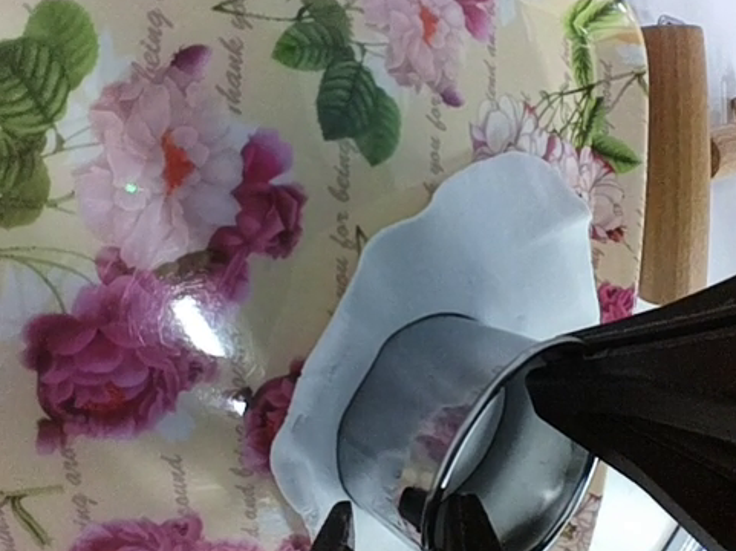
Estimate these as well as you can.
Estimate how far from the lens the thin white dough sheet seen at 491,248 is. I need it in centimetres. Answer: 12.2 centimeters
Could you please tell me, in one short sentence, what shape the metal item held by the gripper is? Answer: It is a round, open ring.
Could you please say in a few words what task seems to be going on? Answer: Cutting flattened dough with a cutter
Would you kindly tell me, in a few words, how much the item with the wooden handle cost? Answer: Can't tell its price from the photo
